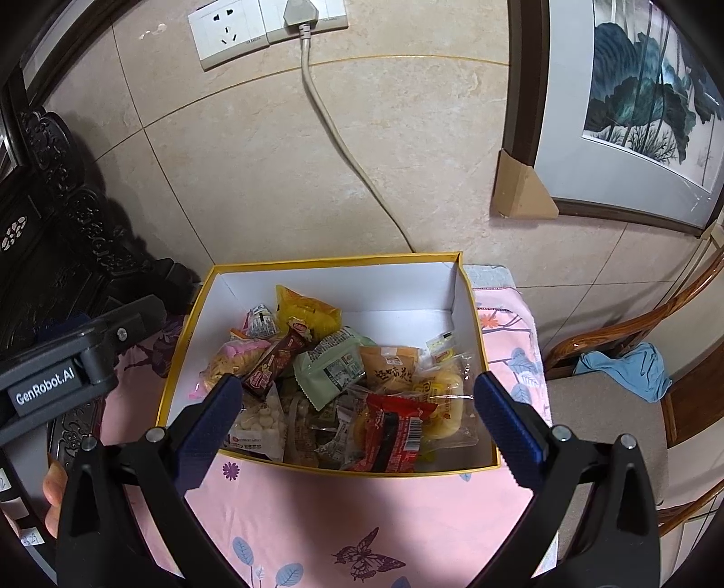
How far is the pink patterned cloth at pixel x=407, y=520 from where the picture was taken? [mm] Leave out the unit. 227
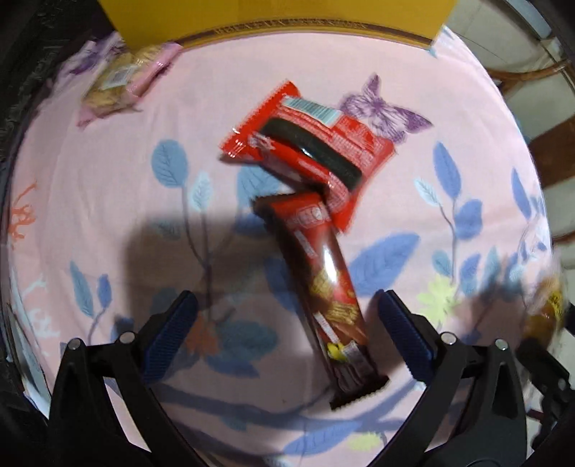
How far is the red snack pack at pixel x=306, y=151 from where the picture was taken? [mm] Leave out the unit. 105
